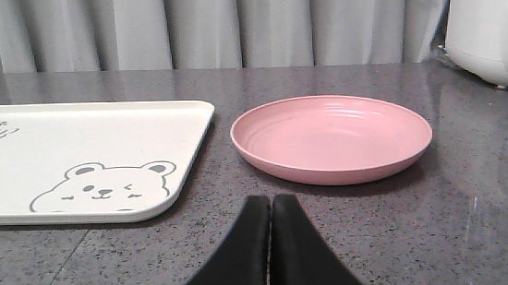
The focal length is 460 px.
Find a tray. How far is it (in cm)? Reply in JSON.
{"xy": [70, 148], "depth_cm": 49.7}
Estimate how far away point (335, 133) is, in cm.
50.2
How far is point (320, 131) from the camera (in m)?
0.508
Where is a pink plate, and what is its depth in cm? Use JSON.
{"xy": [332, 137], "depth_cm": 49.2}
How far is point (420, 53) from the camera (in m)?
0.809
